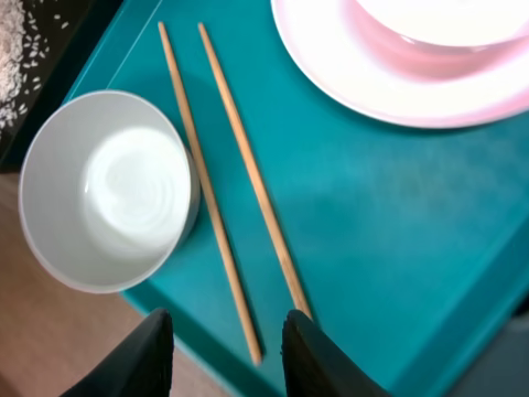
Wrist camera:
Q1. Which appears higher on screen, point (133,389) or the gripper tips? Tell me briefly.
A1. The gripper tips are higher in the image.

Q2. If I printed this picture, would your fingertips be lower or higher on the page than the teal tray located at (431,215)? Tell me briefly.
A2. The fingertips are lower in the picture.

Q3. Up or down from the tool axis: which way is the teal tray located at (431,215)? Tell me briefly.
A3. It's down.

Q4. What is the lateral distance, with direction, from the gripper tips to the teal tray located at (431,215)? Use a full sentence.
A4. Relative to the jaws, the side-to-side position of the teal tray is 11.7 centimeters right.

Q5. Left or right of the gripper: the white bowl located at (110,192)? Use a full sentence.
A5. To line up with the white bowl located at (110,192), the gripper must shift left.

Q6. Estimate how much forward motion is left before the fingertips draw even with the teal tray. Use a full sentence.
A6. In the pointing direction, the distance still to close between the jaws and the teal tray is 11.0 centimeters.

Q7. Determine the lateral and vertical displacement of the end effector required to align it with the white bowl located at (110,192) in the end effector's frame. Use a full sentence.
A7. It's 8.5 centimeters left and 3.4 centimeters down in the gripper's frame.

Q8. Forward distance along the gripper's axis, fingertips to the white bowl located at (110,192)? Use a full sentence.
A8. Projected onto the approach axis, the distance from the fingertips to the white bowl located at (110,192) comes to 16.6 centimeters.

